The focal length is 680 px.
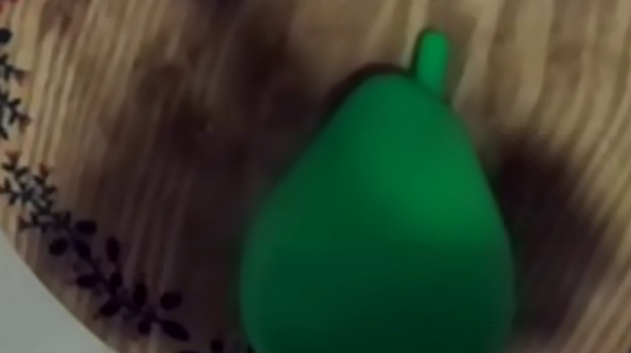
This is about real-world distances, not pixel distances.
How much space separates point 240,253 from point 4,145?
0.259 ft

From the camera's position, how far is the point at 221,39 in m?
0.176

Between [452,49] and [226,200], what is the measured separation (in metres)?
0.073

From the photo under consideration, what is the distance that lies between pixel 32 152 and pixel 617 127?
16.5 centimetres

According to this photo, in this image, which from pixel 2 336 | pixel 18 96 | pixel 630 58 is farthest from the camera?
pixel 2 336

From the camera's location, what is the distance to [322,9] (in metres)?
0.171

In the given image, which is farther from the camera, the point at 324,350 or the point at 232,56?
the point at 232,56

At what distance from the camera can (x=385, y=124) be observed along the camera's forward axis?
15.1cm

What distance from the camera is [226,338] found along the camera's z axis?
0.633 feet

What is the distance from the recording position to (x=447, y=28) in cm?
16.8

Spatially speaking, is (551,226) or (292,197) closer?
(292,197)

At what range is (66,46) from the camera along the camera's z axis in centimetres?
18.0

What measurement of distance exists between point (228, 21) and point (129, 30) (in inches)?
1.11

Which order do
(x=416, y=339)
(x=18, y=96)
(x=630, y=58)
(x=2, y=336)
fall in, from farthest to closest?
1. (x=2, y=336)
2. (x=18, y=96)
3. (x=630, y=58)
4. (x=416, y=339)

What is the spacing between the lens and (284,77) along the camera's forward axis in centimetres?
17.7

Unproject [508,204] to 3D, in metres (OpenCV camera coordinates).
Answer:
(0.052, 0.007, 0.176)

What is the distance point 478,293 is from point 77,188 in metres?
0.118

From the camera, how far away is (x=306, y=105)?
178 mm

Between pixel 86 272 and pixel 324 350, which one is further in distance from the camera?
pixel 86 272

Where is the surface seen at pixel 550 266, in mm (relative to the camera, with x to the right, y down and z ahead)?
(64, 25, 177)

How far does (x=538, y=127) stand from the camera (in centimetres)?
17.0

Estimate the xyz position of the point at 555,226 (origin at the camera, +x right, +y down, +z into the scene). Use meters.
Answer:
(0.065, 0.013, 0.175)

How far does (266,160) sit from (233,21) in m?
0.038
